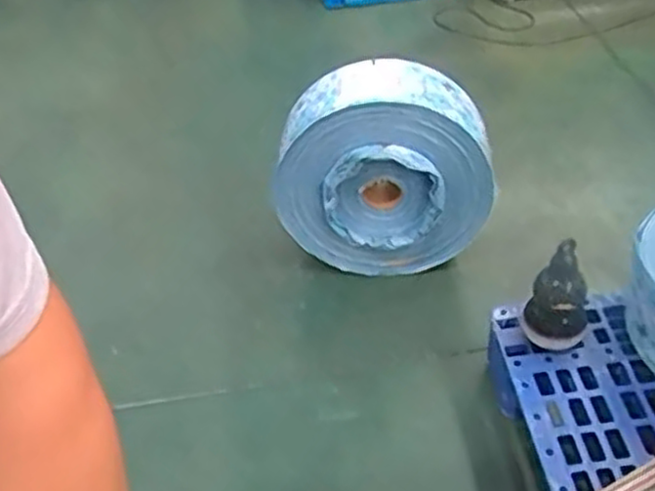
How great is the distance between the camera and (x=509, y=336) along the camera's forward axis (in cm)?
134.6

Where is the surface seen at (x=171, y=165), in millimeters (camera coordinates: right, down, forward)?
(-451, -231, 2165)

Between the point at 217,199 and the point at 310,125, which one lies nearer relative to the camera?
the point at 310,125

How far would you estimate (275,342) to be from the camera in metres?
1.597

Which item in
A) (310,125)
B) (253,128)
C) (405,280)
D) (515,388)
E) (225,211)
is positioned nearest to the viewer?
(515,388)

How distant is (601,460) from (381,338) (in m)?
0.518

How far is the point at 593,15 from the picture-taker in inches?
100.17

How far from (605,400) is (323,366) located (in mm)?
538

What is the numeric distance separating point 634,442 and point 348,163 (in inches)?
28.19

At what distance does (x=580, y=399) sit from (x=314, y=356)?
532 mm

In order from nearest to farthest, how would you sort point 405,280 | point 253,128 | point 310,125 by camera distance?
point 310,125 → point 405,280 → point 253,128

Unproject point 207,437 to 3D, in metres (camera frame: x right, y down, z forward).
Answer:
(-0.226, 0.362, 1.418)

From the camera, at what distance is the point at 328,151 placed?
148.6 centimetres

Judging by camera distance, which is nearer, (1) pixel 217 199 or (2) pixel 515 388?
(2) pixel 515 388

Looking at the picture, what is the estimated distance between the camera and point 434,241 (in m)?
1.596

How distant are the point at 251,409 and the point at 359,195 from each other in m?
0.487

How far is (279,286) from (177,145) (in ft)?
2.371

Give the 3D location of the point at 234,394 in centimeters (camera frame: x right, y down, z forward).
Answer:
(-18.5, 29.8, 150.3)

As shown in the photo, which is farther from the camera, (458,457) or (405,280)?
(405,280)

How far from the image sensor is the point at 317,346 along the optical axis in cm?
156.2

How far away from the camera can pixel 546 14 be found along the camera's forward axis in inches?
101.48

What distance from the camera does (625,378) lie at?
129.4cm

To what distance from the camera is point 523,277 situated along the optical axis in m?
1.802
